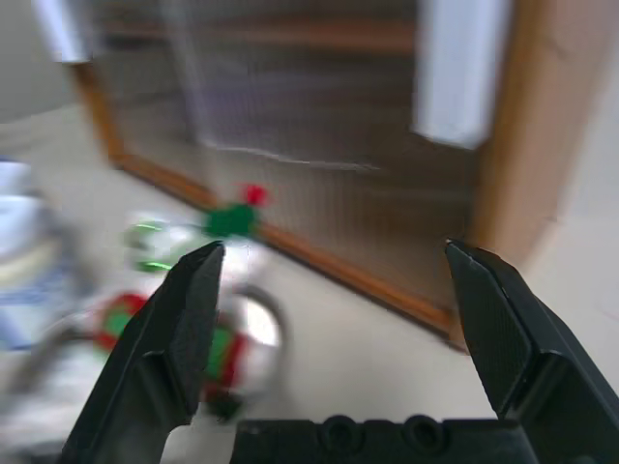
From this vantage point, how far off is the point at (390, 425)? 63 mm
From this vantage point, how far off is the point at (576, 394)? 63 mm
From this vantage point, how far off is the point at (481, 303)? 86 mm
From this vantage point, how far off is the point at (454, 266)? 104 mm
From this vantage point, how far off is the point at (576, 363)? 63 mm
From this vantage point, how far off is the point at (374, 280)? 245 mm
